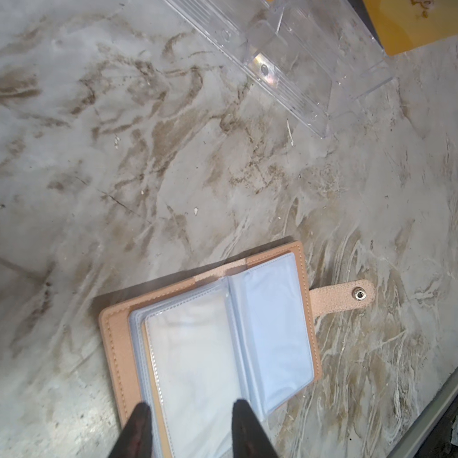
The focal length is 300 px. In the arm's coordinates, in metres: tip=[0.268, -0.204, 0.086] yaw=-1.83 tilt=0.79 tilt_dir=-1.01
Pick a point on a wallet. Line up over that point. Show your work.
Wallet: pixel (213, 340)
Where the gripper would land: (116, 364)
Gap right in the image ≈ 0.057 m
Gap up in the image ≈ 0.004 m
Image right, in the arm's axes = (cos(yaw), sin(yaw)) = (cos(-1.83), sin(-1.83)) = (-0.256, -0.967)
Image up, in the arm's axes = (-sin(yaw), cos(yaw)) = (0.967, -0.256)
Move = gap right × image right + gap up × image up = 0.057 × (-0.256, -0.967) + 0.004 × (0.967, -0.256) = (-0.011, -0.056) m
Goal = tip + move = (0.268, -0.204) + (-0.011, -0.056) = (0.257, -0.260) m
Length of the move = √((-0.011)² + (-0.056)²) = 0.057 m
Lined up to begin with (within 0.02 m)? 0.057 ≥ 0.02, so no
